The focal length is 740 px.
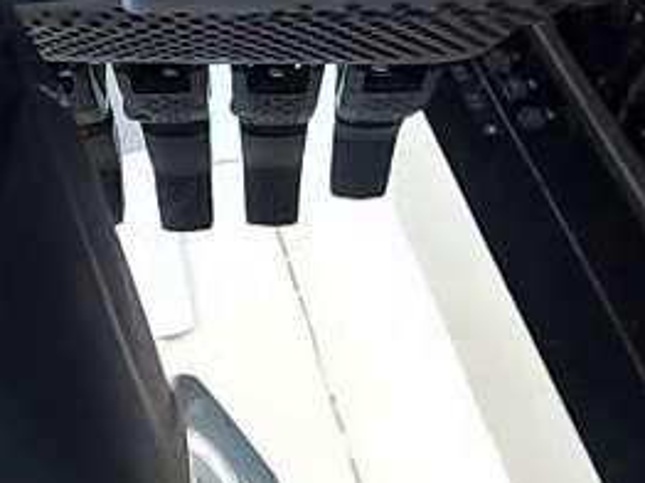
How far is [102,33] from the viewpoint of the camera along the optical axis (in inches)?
3.14

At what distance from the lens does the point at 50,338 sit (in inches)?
2.18

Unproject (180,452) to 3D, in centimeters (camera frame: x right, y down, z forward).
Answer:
(-1.5, 2.2, 7.9)

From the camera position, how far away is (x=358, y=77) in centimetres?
14.4

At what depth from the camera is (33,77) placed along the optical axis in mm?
57

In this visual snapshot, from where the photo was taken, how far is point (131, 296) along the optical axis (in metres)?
0.070

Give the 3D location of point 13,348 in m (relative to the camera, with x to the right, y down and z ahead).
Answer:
(-0.022, 0.008, 0.053)

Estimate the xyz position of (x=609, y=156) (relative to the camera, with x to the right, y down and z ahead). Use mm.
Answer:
(152, -47, 420)

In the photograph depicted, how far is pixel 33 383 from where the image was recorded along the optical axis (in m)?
0.055

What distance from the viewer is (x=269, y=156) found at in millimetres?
174

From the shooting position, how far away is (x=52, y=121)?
5.8cm

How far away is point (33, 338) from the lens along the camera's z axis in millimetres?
54
